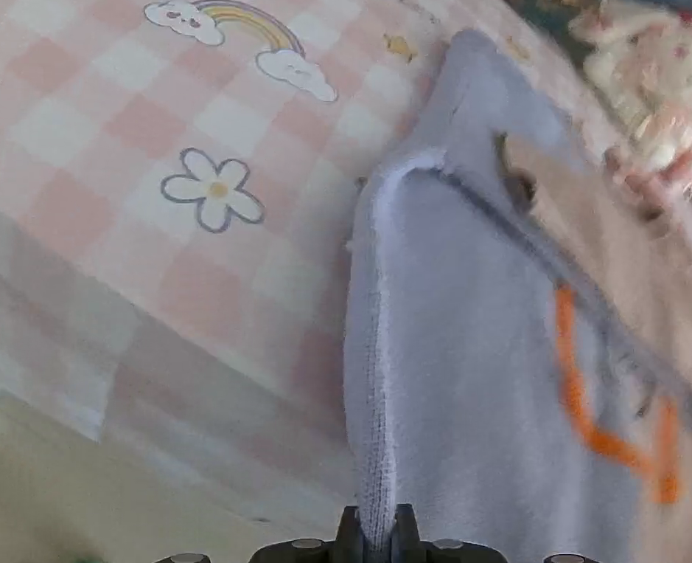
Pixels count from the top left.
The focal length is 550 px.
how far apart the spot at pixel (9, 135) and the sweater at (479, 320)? 20.0 cm
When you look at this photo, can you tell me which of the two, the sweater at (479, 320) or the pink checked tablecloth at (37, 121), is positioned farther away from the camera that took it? The sweater
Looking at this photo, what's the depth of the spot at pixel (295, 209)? 21.6 cm
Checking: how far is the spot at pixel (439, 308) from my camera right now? 22.0 cm
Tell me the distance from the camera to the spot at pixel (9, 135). 16.1 cm
